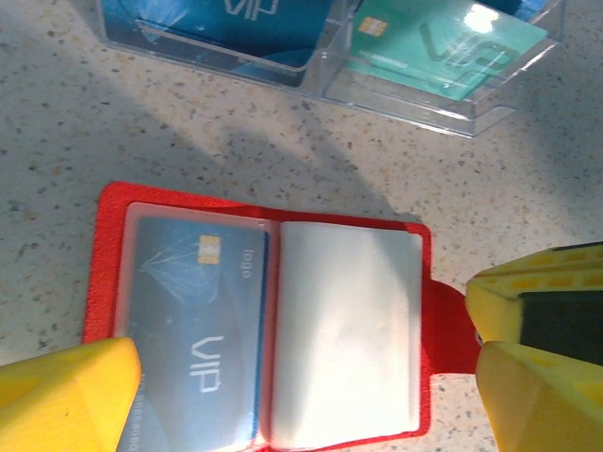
Which way should I jog the tool to line it up with the single blue VIP card seen at x=198, y=320, left or right? Answer: left
What distance along the pointing axis separates the jaws from the single blue VIP card seen at x=198, y=320 (centimetres)? Answer: 4.3
